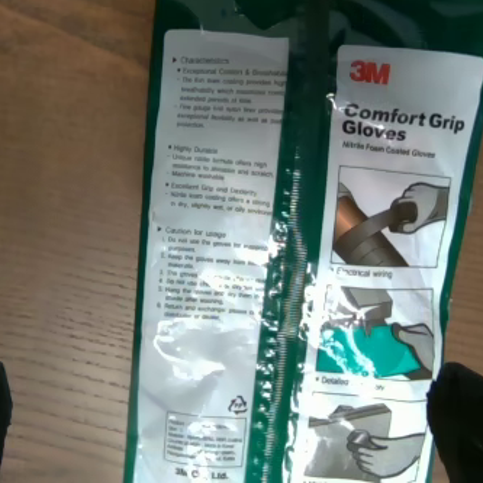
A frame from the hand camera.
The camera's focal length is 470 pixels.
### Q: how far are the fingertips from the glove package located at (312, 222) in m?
0.104m

